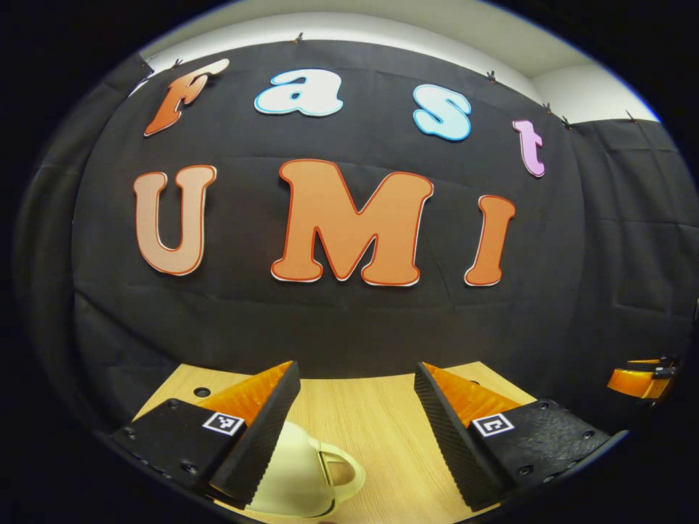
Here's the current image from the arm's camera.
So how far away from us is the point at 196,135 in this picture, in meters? 0.413
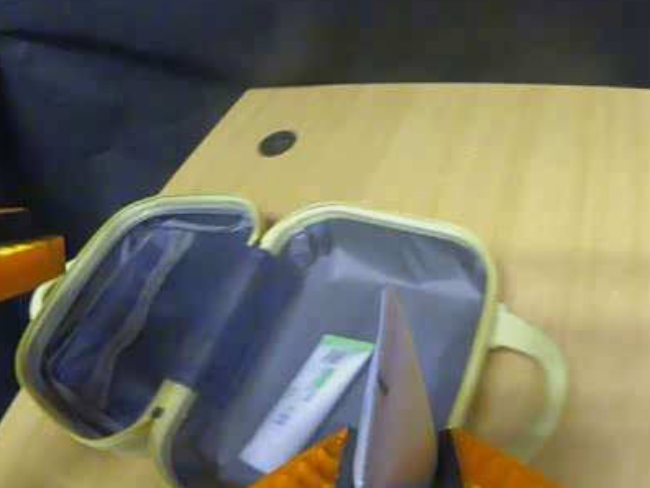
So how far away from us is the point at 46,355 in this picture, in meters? 0.475
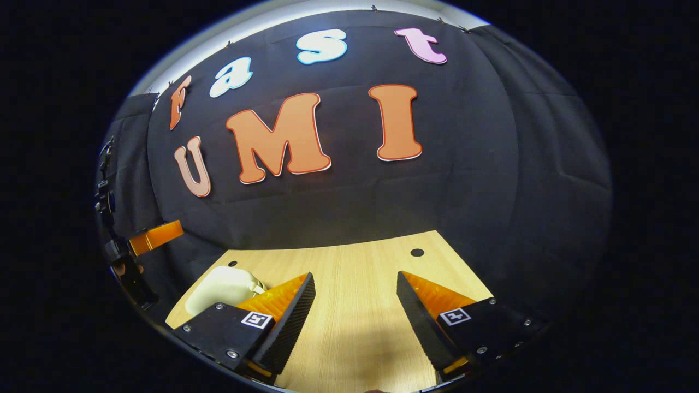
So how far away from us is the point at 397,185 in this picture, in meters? 0.623
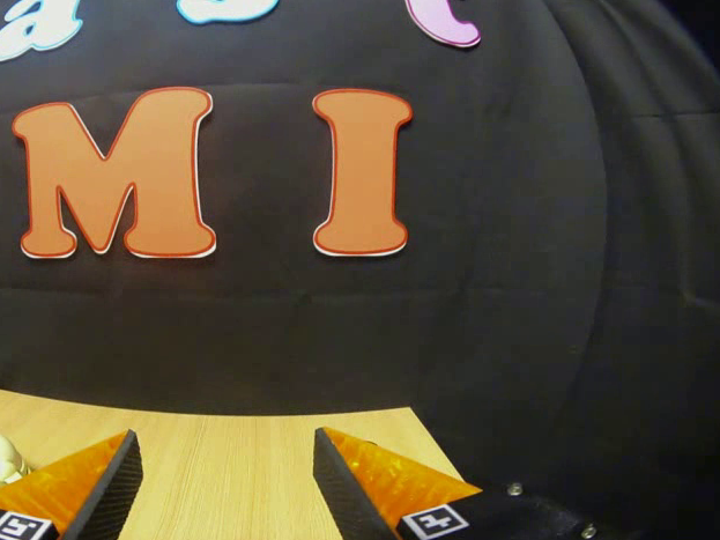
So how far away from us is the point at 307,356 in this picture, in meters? 0.663
